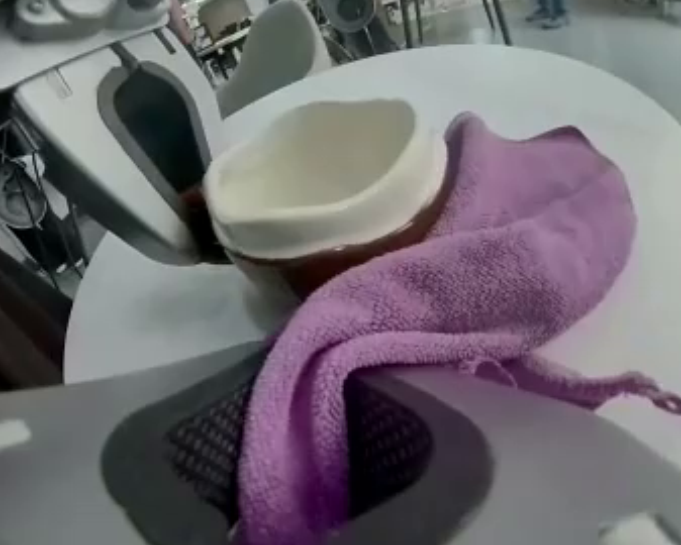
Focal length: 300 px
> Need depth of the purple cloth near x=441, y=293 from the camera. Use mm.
105 mm
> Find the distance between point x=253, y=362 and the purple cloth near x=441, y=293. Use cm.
6.5 cm
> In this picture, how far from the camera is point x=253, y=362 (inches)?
3.7 in
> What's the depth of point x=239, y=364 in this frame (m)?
0.090 m
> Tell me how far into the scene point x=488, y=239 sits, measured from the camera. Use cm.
10.7 cm
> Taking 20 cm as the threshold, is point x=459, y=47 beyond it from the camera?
yep
